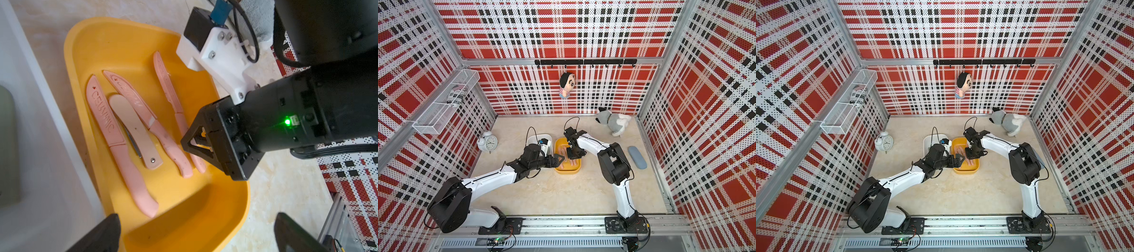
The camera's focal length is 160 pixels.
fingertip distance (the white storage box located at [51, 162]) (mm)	150
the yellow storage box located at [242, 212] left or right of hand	right
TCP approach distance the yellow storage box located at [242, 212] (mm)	70
